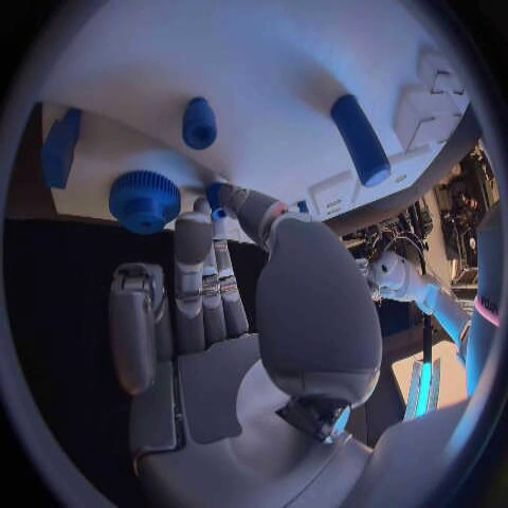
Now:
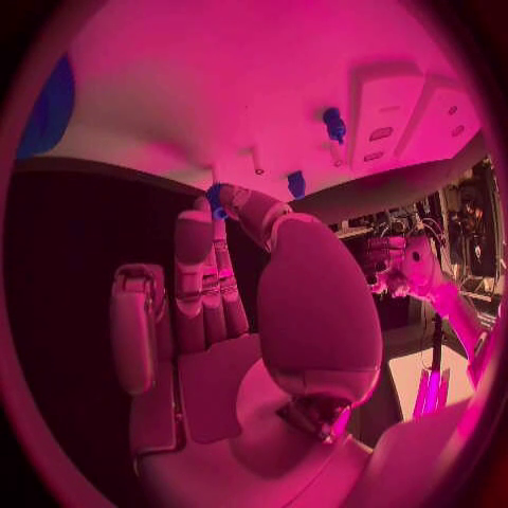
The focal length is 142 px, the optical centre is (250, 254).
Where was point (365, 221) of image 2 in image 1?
[358, 233]
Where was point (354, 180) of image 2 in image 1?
[328, 219]
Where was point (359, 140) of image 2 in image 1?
[320, 208]
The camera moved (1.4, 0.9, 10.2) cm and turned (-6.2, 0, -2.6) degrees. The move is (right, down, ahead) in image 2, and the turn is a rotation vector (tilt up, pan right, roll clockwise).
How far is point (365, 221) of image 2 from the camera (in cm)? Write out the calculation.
Same point in image 1: (358, 233)
Lens distortion: too large to triangulate
Depth by eye ≈ 117.5 cm
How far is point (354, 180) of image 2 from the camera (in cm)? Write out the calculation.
Same point in image 1: (328, 219)
Lens distortion: too large to triangulate
Depth by eye ≈ 17.7 cm
